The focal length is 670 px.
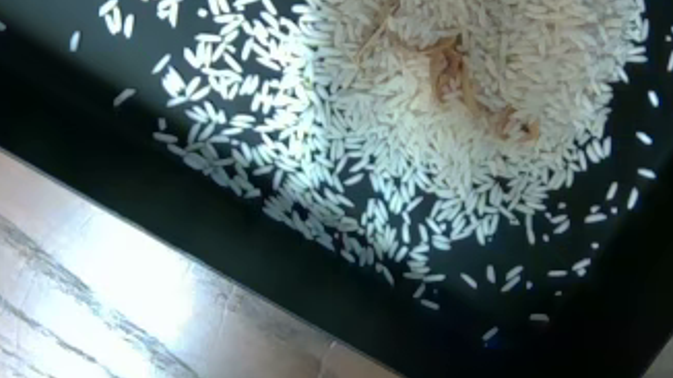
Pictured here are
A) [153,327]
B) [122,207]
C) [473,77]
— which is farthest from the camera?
[153,327]

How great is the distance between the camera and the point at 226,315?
0.710 ft

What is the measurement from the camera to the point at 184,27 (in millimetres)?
193

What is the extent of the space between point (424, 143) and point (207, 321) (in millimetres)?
89

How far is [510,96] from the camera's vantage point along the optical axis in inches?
7.67

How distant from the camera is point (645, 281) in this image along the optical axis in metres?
0.198

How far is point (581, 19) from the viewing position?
19.2cm

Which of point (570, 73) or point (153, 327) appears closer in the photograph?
point (570, 73)

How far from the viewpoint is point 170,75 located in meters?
0.196

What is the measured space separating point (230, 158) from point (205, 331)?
0.190ft

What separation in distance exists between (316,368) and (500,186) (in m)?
0.085

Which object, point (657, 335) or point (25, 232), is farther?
point (25, 232)

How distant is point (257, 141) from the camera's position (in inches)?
7.92

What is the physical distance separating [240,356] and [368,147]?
0.080m

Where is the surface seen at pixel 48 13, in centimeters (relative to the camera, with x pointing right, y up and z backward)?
(-8.0, 4.9, -19.1)

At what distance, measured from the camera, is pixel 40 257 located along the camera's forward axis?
210 millimetres

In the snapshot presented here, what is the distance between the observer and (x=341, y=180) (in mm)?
205

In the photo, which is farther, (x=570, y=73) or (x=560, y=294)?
(x=560, y=294)

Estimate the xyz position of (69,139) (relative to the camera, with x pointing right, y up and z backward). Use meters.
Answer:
(-0.071, 0.013, -0.183)

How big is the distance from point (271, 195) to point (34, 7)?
8.4cm

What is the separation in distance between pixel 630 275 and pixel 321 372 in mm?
104

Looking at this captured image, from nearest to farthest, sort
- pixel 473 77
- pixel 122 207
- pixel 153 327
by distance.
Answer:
1. pixel 122 207
2. pixel 473 77
3. pixel 153 327

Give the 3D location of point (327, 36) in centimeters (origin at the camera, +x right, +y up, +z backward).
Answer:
(-0.2, 4.4, -19.3)
